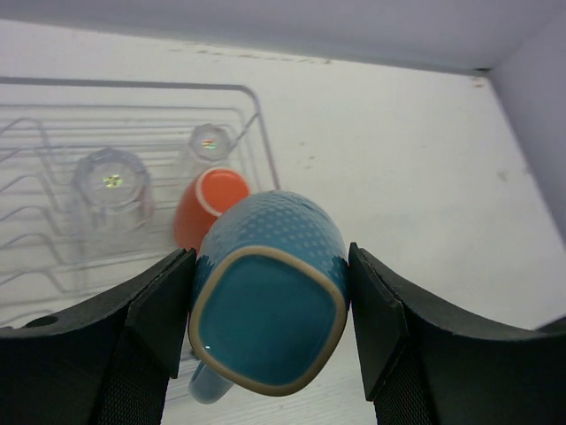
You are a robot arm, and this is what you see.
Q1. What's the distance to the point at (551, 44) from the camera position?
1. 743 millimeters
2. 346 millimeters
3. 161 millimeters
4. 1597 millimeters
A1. 1. 743 millimeters

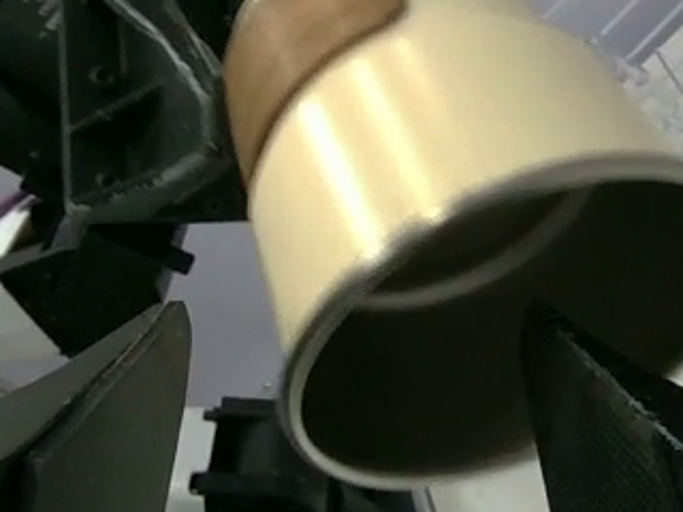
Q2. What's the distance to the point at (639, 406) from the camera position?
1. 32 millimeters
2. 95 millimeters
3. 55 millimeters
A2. 2. 95 millimeters

